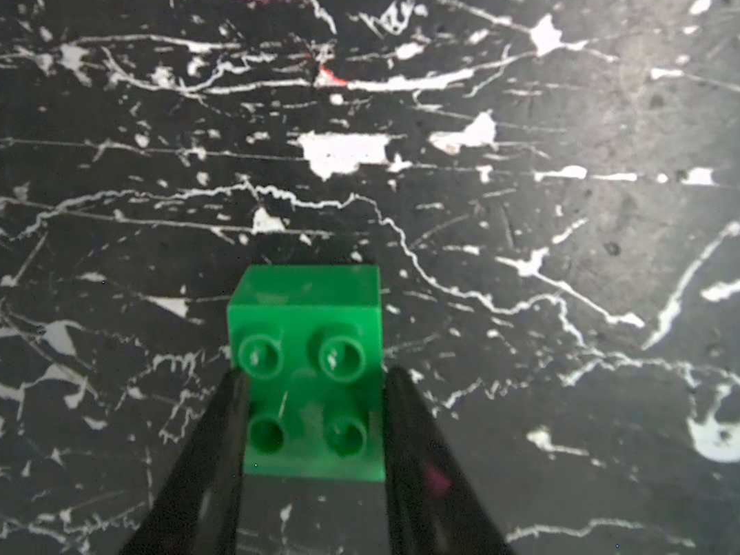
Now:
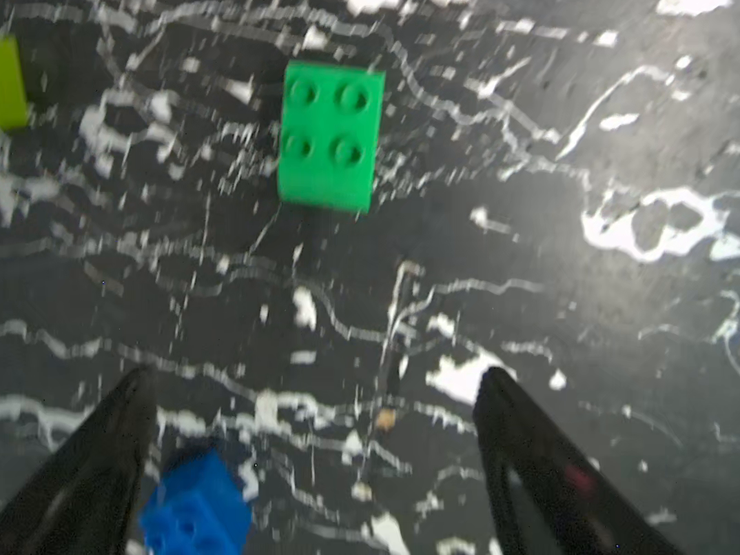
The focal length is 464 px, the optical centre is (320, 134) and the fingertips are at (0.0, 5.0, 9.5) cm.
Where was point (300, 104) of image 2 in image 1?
[258, 369]
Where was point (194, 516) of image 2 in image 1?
out of view
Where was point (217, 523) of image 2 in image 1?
out of view
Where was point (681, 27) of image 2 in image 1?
out of view
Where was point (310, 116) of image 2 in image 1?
[276, 386]
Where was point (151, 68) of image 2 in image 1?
[38, 282]
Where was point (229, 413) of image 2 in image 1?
out of view
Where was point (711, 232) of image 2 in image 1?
out of view
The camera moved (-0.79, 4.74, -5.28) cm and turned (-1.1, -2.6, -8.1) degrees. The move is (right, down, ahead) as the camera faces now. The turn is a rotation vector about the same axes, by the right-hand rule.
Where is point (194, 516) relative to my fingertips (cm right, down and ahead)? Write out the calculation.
Same point in image 1: out of view, so can't triangulate
Depth ≈ 18.0 cm
Right of the camera ≈ -4.9 cm
Down from the camera ≈ 13.9 cm
Offset = (right, down, depth) − fingertips = (-4.9, 13.9, 18.0) − (0.0, 5.0, 9.5) = (-4.9, 8.9, 8.5) cm
Would the fingertips close on that exact spot? no
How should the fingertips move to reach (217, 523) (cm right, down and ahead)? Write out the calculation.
Same point in image 1: out of view, so can't triangulate
Depth ≈ 18.1 cm
Right of the camera ≈ -4.0 cm
Down from the camera ≈ 14.3 cm
Offset = (right, down, depth) − fingertips = (-4.0, 14.3, 18.1) − (0.0, 5.0, 9.5) = (-4.0, 9.3, 8.6) cm
Would the fingertips close on that exact spot? no
